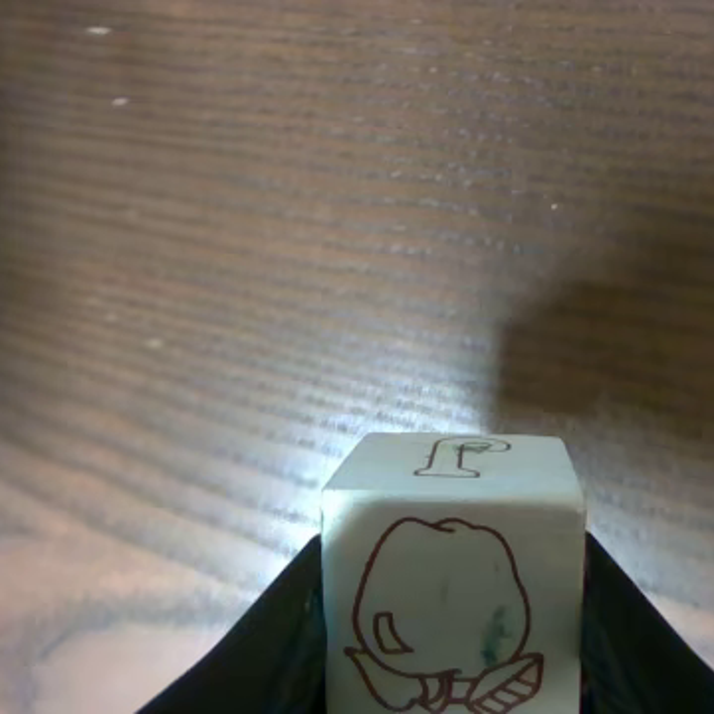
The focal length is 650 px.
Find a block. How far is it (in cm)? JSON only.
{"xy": [451, 508], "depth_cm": 7.4}
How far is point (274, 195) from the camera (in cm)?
14.6
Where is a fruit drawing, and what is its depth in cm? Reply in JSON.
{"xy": [441, 613], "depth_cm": 7.5}
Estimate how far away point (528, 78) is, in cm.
13.1
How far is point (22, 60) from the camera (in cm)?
16.0
